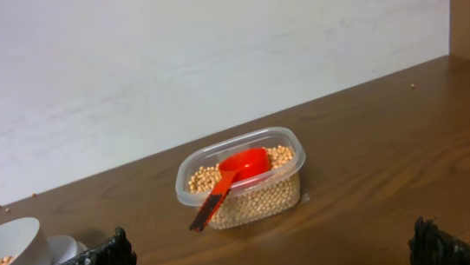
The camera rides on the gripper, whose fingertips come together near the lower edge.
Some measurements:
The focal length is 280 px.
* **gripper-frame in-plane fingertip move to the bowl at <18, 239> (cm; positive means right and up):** [-30.5, -16.5]
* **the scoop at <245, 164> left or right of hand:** left
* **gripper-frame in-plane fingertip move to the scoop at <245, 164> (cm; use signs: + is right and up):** [-2.5, -7.9]
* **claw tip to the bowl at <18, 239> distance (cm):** 39.7
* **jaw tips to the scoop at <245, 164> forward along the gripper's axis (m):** 0.230
